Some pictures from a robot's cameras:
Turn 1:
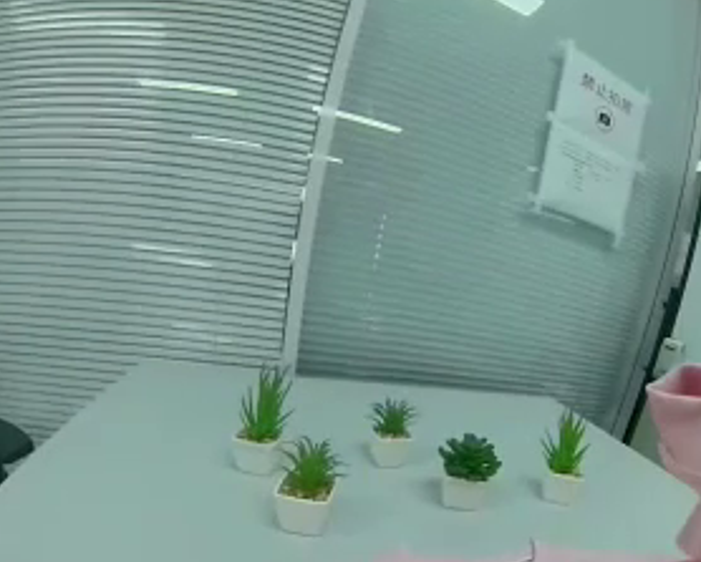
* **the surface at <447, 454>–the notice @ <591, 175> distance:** 93 centimetres
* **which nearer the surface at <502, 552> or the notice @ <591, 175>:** the surface at <502, 552>
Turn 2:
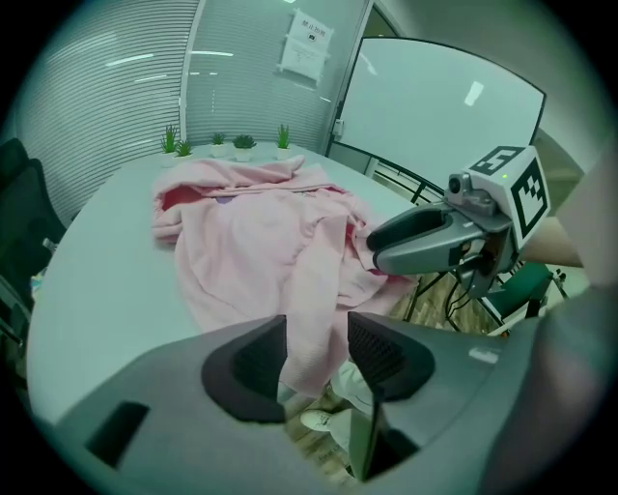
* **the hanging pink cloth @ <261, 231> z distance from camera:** 16 centimetres
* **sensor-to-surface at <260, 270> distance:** 13 centimetres
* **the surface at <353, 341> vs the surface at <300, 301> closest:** the surface at <353, 341>
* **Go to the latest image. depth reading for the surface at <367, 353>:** 7 centimetres
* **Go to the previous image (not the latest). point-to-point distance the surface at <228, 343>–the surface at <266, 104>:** 52 centimetres
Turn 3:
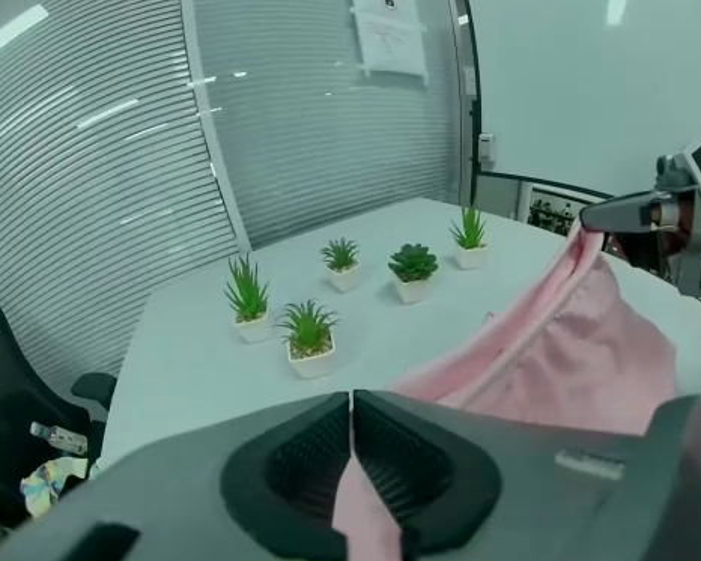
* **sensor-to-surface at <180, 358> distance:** 31 centimetres
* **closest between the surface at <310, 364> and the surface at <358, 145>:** the surface at <310, 364>
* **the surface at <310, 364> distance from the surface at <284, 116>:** 71 centimetres
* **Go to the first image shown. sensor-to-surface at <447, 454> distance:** 38 centimetres
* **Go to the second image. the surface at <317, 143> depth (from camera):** 113 centimetres
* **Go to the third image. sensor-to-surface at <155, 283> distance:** 58 centimetres
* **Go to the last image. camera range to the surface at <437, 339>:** 28 centimetres
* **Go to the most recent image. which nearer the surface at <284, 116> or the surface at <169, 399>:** the surface at <169, 399>
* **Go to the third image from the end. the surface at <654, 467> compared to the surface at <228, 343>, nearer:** the surface at <654, 467>
